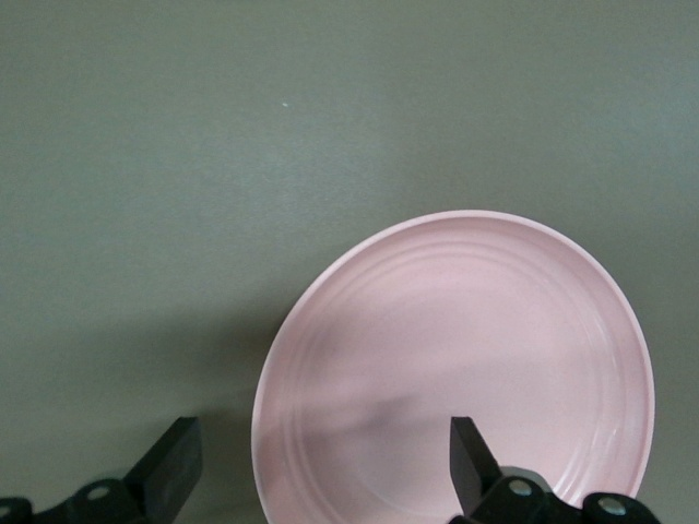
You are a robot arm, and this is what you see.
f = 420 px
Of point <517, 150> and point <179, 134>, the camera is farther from point <517, 150>.
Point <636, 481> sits 211 mm from the camera.
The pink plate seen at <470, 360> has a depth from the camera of 216 mm.
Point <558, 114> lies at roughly 228 mm from the camera.
